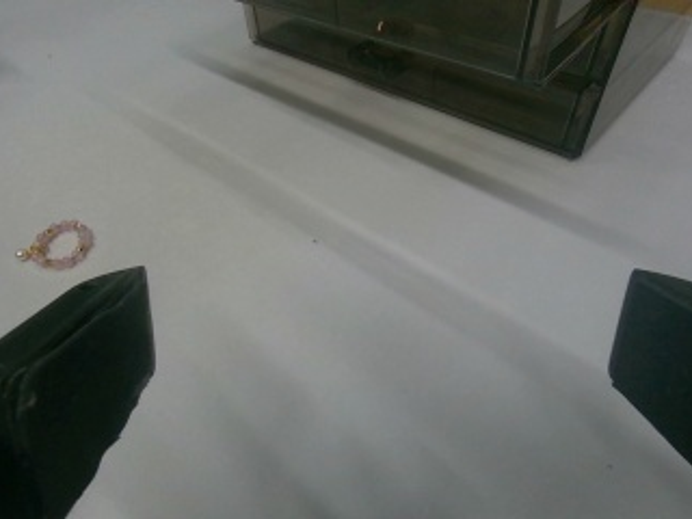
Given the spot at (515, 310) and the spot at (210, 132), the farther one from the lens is the spot at (210, 132).
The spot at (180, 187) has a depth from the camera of 227 mm.
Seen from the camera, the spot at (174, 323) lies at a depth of 172 mm.
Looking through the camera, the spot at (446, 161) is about 227 mm away.
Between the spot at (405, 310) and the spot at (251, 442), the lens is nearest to the spot at (251, 442).
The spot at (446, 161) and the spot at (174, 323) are 143 mm apart.
